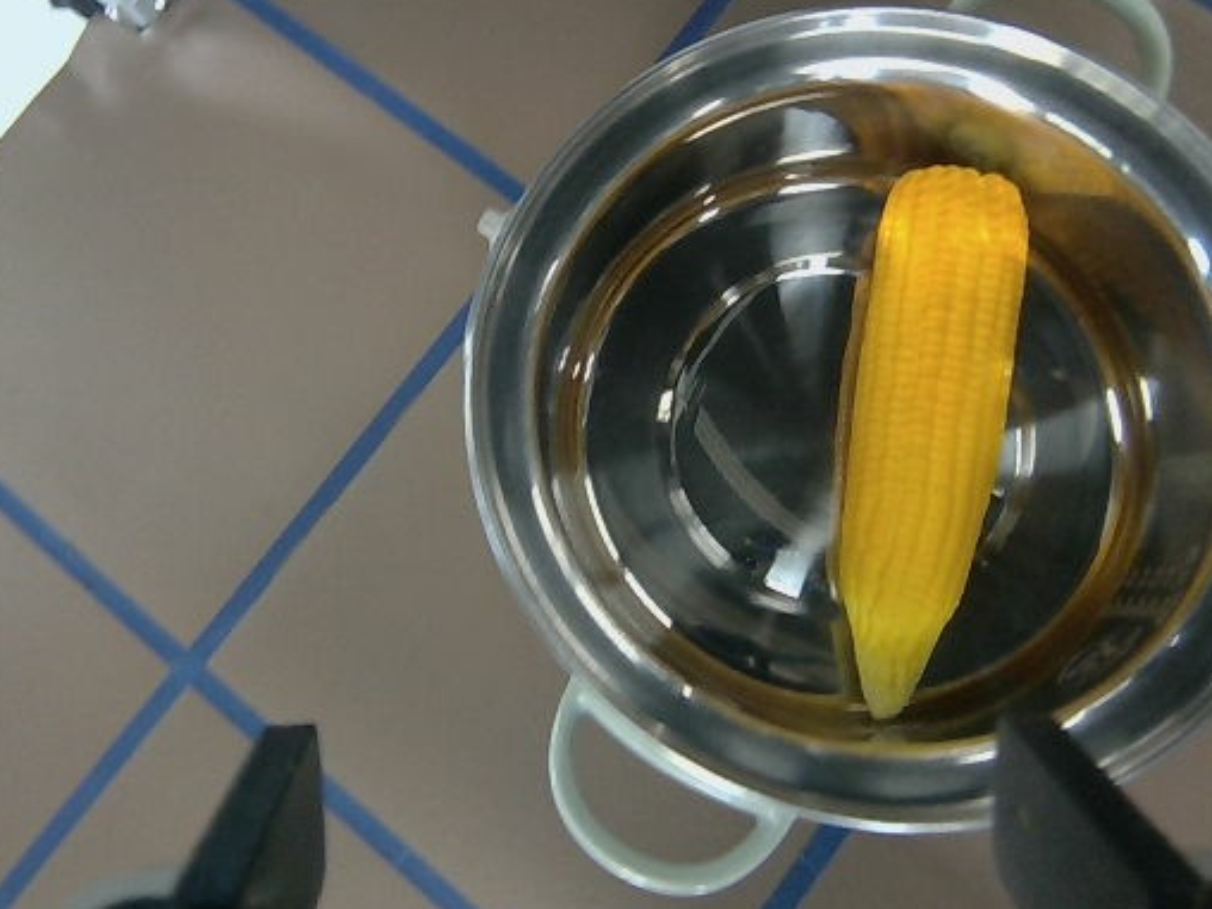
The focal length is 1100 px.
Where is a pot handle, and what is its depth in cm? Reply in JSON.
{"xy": [647, 872], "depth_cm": 30.7}
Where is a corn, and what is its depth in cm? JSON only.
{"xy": [934, 339], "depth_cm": 35.5}
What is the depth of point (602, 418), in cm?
40.4
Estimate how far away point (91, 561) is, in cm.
47.1
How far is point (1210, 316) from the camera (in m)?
0.323
